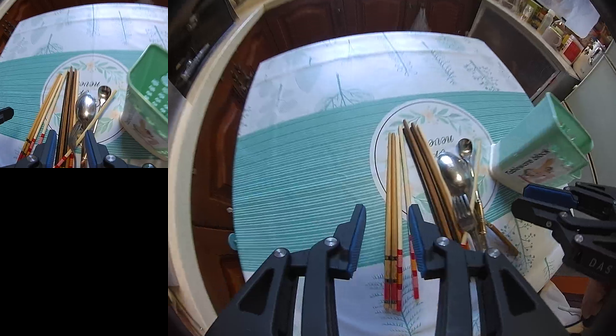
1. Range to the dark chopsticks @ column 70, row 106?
0.243 meters
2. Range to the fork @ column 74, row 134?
0.213 meters
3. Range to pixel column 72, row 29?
0.353 meters
